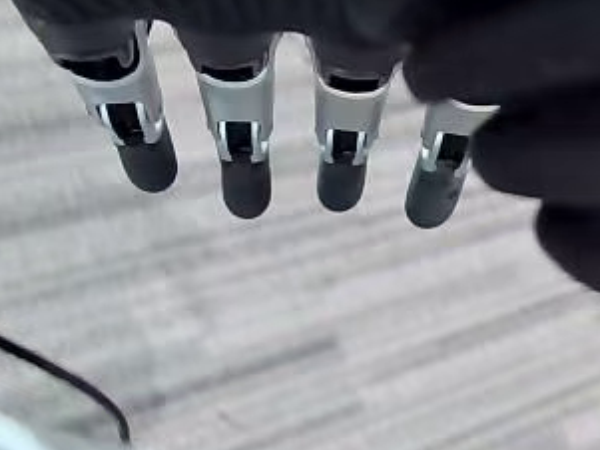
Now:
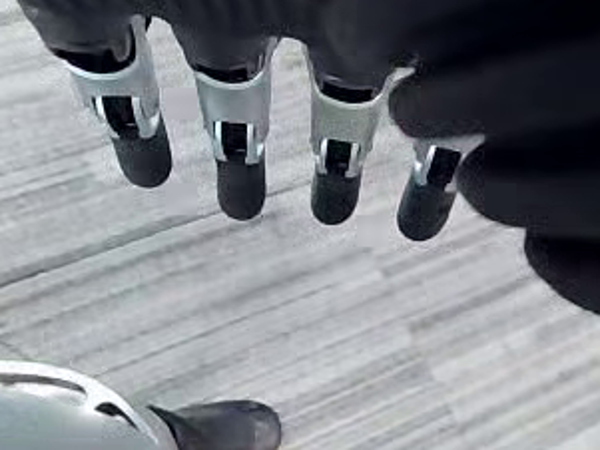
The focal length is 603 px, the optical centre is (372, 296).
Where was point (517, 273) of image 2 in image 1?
hidden
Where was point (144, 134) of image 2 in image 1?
on the gripper
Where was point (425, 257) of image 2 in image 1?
hidden
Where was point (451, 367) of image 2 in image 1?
hidden
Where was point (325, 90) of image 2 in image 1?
on the gripper
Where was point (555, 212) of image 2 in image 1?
on the gripper
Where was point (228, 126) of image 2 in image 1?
on the gripper
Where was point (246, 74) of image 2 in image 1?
on the gripper
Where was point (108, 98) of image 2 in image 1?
on the gripper
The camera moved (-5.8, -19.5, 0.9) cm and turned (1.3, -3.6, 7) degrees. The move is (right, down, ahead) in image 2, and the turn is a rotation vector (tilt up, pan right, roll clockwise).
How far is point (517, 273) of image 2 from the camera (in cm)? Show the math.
Same point in image 1: hidden, so can't triangulate
Depth ≈ 64.7 cm
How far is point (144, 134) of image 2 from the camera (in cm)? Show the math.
Same point in image 1: it moves with the camera, so can't triangulate
Depth ≈ 16.7 cm
